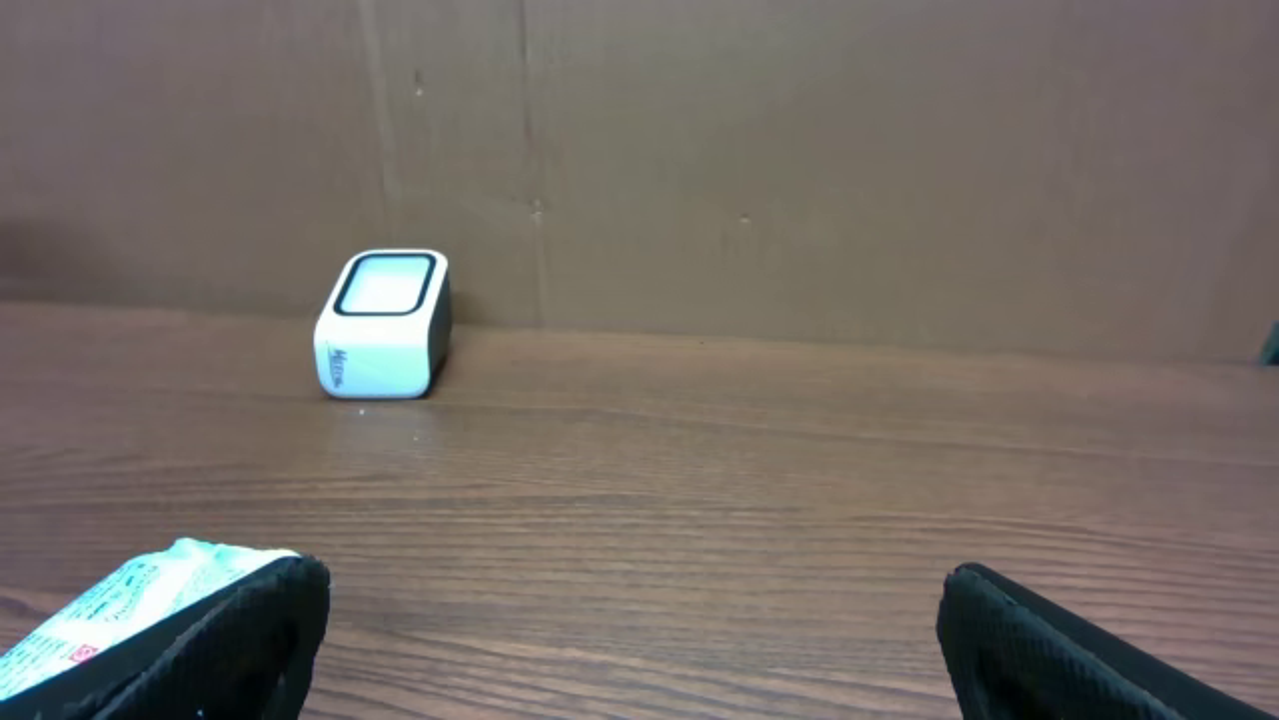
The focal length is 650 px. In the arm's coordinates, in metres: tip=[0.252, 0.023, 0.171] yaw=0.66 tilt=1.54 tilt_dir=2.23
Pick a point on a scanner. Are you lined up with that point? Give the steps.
Scanner: pixel (384, 325)
Spot straight below the gripper: below the image
Error right in the image ~ -0.193 m
Error up in the image ~ 0.384 m
Image right, in the arm's axes = (cos(yaw), sin(yaw)) = (cos(0.66), sin(0.66)) = (0.790, 0.613)
Image up, in the arm's axes = (-sin(yaw), cos(yaw)) = (-0.613, 0.790)
Move = error right * image right + error up * image up = -0.193 * (0.790, 0.613) + 0.384 * (-0.613, 0.790) = (-0.388, 0.185) m
Target = tip + move = (0.252, 0.023) + (-0.388, 0.185) = (-0.136, 0.208) m
Distance to move = sqrt((-0.388)**2 + 0.185**2) = 0.430 m
Lined up (within 0.02 m)? 0.430 >= 0.02, so no
